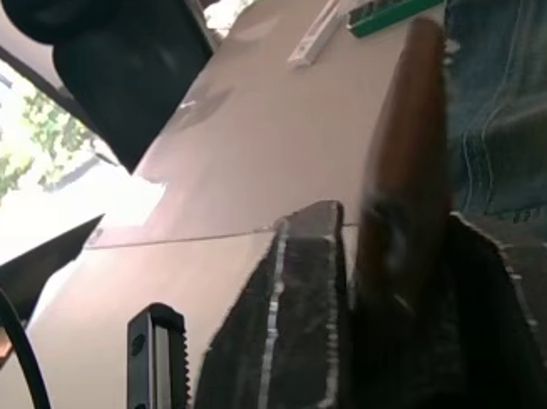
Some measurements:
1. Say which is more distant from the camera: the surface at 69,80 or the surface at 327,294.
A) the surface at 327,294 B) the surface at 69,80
B
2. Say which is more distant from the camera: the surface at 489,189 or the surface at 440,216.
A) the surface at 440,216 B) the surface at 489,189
B
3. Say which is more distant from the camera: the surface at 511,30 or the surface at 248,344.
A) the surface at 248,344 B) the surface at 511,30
B
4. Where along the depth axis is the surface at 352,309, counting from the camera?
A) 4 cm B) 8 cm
B
